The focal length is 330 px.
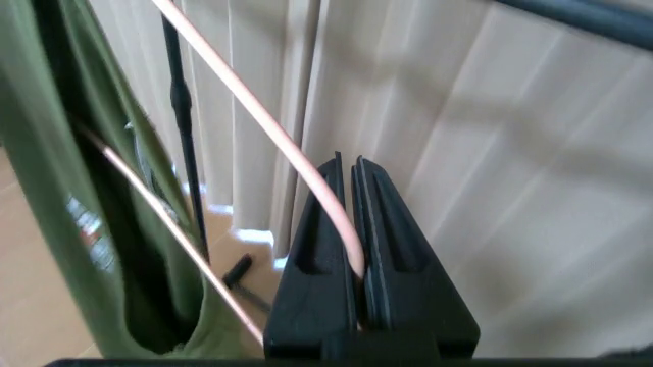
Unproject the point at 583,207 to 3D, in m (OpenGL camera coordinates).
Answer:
(0.437, -0.040, -0.547)

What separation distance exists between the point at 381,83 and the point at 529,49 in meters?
0.222

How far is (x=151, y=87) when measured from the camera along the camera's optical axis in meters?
0.905

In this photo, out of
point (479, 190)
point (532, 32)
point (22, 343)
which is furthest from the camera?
point (22, 343)

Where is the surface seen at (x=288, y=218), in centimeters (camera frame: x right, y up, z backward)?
(-11.1, -11.1, -105.6)

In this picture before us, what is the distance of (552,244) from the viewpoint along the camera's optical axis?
619 millimetres

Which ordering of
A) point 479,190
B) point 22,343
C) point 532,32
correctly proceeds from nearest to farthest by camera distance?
point 532,32, point 479,190, point 22,343

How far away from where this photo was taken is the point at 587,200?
1.759 feet

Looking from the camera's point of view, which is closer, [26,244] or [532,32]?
[532,32]

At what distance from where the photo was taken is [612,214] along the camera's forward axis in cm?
52.7

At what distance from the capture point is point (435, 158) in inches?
24.73

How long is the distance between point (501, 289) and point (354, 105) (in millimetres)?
545

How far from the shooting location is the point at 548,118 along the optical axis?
1.584ft

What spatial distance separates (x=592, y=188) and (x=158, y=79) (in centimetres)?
97.6

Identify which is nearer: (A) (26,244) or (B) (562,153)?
(B) (562,153)

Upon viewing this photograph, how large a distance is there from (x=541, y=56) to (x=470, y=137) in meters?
0.161

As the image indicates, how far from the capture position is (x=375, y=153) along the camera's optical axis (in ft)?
2.232

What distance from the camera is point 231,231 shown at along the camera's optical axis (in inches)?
50.55

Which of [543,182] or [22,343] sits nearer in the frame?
[543,182]

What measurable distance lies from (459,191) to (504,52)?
275 mm

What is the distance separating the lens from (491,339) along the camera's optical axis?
90.2 centimetres

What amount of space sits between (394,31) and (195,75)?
0.502 m

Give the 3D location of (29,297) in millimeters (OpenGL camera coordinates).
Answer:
(-967, -374, -1076)
